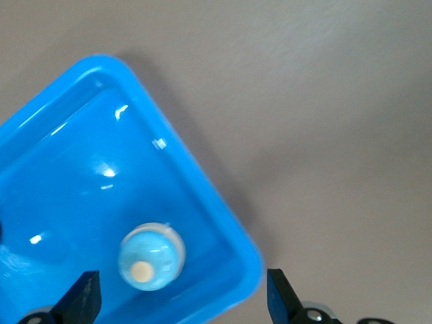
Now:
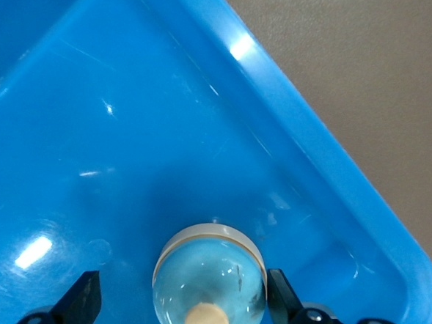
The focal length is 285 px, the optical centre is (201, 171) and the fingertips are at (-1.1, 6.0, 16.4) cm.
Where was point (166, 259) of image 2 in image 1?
[128, 240]
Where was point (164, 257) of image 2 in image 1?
[127, 239]
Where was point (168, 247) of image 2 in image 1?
[130, 234]
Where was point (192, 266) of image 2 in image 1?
[139, 244]
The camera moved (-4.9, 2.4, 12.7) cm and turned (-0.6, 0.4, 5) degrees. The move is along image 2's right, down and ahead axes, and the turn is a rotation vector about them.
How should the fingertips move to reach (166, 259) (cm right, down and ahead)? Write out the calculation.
Match in image 1: (128, 240)
Lens distortion: small
Corrected for the turn = (128, 240) rotated by (0.6, -0.4, -5) degrees = (132, 243)
Shift in x = 132 − 166 = -34 px
Pixels from centre = 132 − 201 = -69 px
Depth = (focal length × move right − pixels from centre × move ahead) ÷ shift = (285 × (-4.9) − (-69) × 12.7) ÷ (-34) = (-1396.5 − (-876.3)) ÷ (-34) = -520.2 ÷ (-34) = 15.3 cm
Right of the camera = (x − centre x) × depth ÷ focal length = (166 − 201) × 15.3 ÷ 285 = -1.9 cm
Down from the camera = (y − centre y) × depth ÷ focal length = (259 − 171) × 15.3 ÷ 285 = 4.7 cm
From the fingertips = (right, down, depth) − fingertips = (-1.9, 4.7, 15.3) − (-1.1, 6.0, 16.4) = (-0.8, -1.3, -1.1) cm
Between the fingers? maybe
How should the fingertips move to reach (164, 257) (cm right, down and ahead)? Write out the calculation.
Match in image 1: (127, 239)
Lens distortion: small
Corrected for the turn = (127, 239) rotated by (0.6, -0.4, -5) degrees = (131, 242)
Shift in x = 131 − 164 = -33 px
Pixels from centre = 131 − 201 = -70 px
Depth = (focal length × move right − pixels from centre × move ahead) ÷ shift = (285 × (-4.9) − (-70) × 12.7) ÷ (-33) = (-1396.5 − (-889)) ÷ (-33) = -507.5 ÷ (-33) = 15.4 cm
Right of the camera = (x − centre x) × depth ÷ focal length = (164 − 201) × 15.4 ÷ 285 = -2.0 cm
Down from the camera = (y − centre y) × depth ÷ focal length = (257 − 171) × 15.4 ÷ 285 = 4.6 cm
From the fingertips = (right, down, depth) − fingertips = (-2.0, 4.6, 15.4) − (-1.1, 6.0, 16.4) = (-0.9, -1.4, -1.0) cm
Between the fingers? maybe
